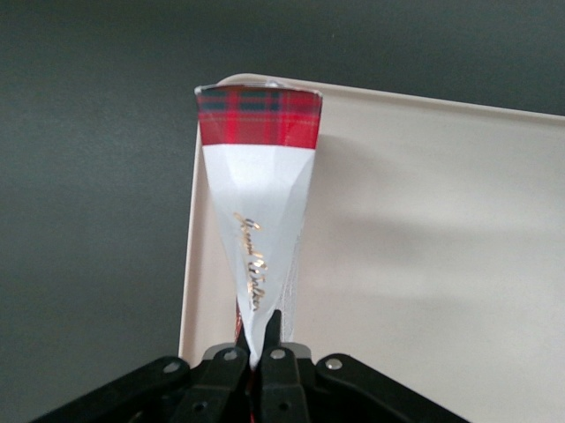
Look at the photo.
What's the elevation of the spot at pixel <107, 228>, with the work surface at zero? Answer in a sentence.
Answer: It's 0.000m up.
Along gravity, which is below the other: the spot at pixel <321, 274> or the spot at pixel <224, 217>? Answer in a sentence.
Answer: The spot at pixel <321, 274> is lower.
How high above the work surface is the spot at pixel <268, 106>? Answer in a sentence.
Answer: Its height is 0.133m.
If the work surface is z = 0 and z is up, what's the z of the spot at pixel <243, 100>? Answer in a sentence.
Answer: Its height is 0.132m.
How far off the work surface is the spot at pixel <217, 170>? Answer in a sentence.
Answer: Its height is 0.132m.
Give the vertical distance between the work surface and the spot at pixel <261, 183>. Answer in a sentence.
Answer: It's 0.137m up.
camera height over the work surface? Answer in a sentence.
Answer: It's 0.262m up.
